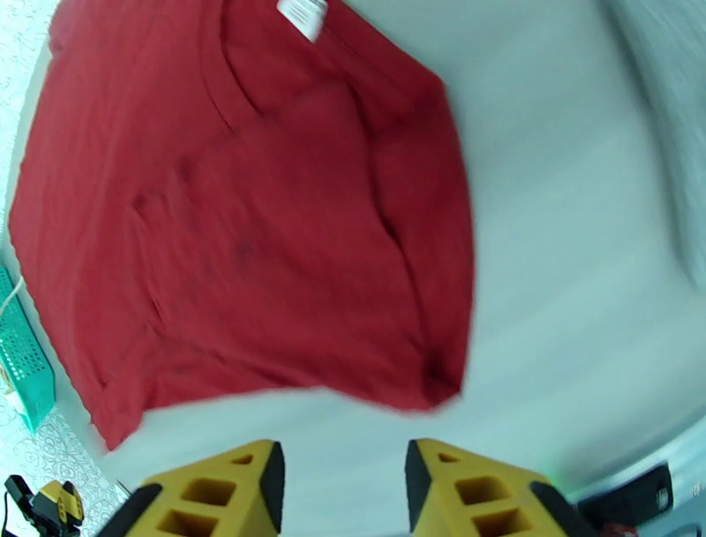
(1) I wonder which is closer to the gripper fingertips, the white label seen at [304, 13] or the red cloth seen at [241, 215].
Options: the red cloth | the white label
Solution: the red cloth
